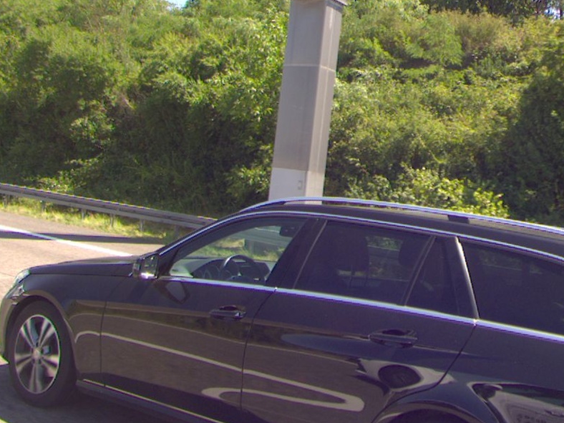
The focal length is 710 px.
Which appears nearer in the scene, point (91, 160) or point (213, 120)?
point (213, 120)

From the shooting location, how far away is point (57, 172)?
1137 inches

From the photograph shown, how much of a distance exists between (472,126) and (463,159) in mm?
990

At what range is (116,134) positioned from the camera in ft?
91.7

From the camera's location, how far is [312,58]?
742 inches

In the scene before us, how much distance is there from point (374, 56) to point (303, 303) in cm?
2447

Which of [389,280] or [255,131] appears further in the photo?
[255,131]

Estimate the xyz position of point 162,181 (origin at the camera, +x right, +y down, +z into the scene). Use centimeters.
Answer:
(-375, -93, 2373)

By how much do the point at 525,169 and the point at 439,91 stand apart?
5216mm

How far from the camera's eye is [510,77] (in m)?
23.2

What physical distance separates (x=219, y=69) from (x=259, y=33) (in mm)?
3840

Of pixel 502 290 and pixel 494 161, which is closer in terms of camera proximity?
pixel 502 290

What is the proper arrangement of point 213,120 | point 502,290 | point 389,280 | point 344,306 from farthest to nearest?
point 213,120 > point 389,280 > point 344,306 > point 502,290

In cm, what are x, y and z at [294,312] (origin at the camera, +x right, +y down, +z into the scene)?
(7, 48, 353)

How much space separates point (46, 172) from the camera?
94.6ft

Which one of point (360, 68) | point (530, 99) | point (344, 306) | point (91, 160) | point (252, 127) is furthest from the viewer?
point (91, 160)

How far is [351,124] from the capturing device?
70.8 ft

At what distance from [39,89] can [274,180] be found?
1434 cm

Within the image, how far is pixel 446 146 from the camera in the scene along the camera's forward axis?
1994 cm

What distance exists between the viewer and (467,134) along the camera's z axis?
1889 centimetres

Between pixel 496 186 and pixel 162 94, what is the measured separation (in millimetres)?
12907

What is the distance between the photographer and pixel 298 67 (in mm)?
19157

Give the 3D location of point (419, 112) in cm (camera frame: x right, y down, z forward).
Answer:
(444, -310, 2242)
